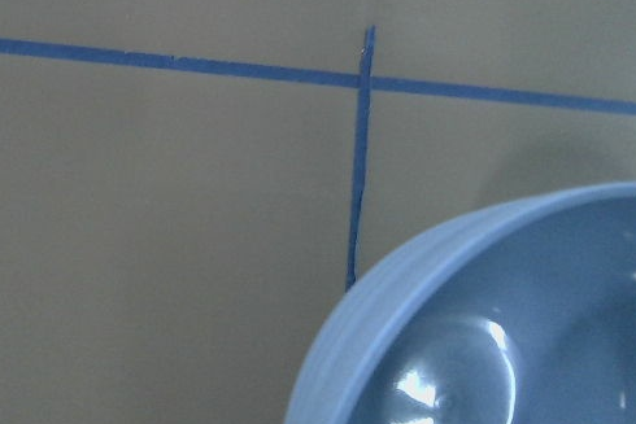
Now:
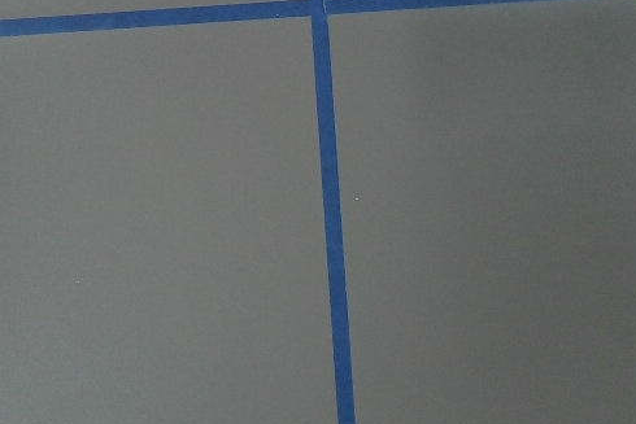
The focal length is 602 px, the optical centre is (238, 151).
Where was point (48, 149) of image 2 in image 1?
out of view
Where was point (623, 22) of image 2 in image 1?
[29, 79]
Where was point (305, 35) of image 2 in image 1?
out of view
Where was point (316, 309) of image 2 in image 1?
out of view
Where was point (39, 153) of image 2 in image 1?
out of view
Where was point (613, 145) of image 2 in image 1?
[3, 187]
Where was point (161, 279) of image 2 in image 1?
out of view
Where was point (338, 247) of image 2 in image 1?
out of view
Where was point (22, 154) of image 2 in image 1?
out of view
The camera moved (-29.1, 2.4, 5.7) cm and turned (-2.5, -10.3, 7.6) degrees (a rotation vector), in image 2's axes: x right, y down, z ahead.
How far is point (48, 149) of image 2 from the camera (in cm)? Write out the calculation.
In image 1: out of view, so can't triangulate
Depth ≈ 35.6 cm
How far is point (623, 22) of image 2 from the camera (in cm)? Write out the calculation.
In image 1: (29, 79)
Lens distortion: small
With the camera's turn undone = (29, 79) rotated by (2.5, 10.3, -7.6) degrees = (134, 76)
Disparity in x = 134 − 623 = -489 px
Pixels from centre = 134 − 238 = -104 px
Depth = (focal length × move right − pixels from centre × move ahead) ÷ disparity = (602 × (-29.1) − (-104) × 5.7) ÷ (-489) = (-17518.2 − (-592.8)) ÷ (-489) = -16925.4 ÷ (-489) = 34.6 cm
